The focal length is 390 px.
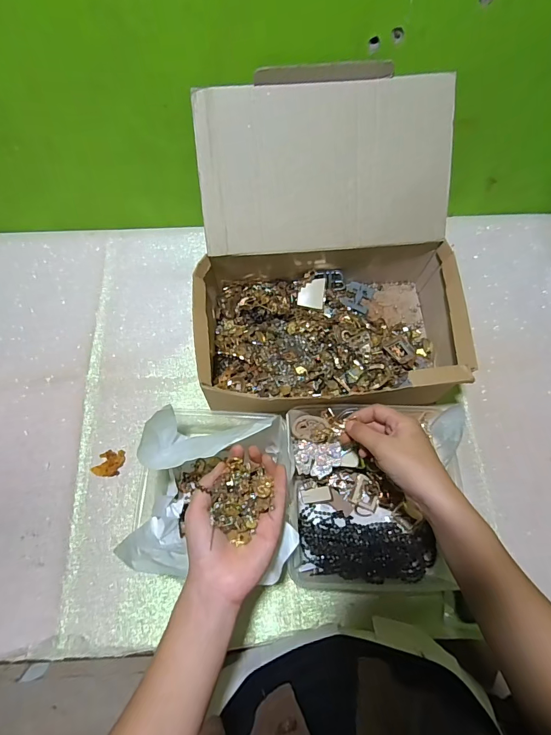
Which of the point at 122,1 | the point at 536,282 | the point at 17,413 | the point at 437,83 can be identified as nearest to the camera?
the point at 122,1

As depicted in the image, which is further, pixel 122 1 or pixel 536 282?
pixel 536 282

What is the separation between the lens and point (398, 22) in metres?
0.408

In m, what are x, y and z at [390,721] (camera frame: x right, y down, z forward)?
(0.076, 0.234, 0.255)

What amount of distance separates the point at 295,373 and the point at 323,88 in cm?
34.6

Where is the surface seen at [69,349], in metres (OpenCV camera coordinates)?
(-0.303, -0.026, 0.569)

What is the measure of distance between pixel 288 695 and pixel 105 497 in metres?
0.308

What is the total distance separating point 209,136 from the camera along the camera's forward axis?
466 millimetres

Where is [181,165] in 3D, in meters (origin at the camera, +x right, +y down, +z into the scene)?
(-0.133, -0.286, 0.546)

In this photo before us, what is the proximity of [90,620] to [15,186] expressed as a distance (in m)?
0.595

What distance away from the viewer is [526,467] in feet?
1.649

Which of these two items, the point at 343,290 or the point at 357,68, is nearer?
the point at 357,68

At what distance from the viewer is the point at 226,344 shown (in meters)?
0.551

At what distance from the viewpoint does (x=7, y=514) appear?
1.574 ft

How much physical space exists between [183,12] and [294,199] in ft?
0.735

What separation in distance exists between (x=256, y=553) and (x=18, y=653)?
0.318 m

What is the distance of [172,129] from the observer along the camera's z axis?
0.508 m

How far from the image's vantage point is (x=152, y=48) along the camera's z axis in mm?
437

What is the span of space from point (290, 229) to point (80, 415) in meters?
0.379

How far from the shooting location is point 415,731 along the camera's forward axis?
240 mm

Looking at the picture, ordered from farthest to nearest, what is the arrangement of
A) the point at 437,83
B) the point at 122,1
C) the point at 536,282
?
the point at 536,282
the point at 437,83
the point at 122,1

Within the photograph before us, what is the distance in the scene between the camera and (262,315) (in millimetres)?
553
